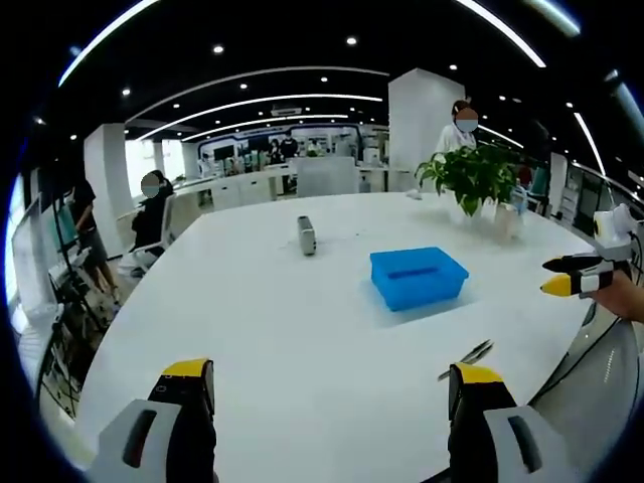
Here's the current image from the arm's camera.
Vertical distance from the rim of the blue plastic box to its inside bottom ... 2 inches
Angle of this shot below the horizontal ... 25 degrees
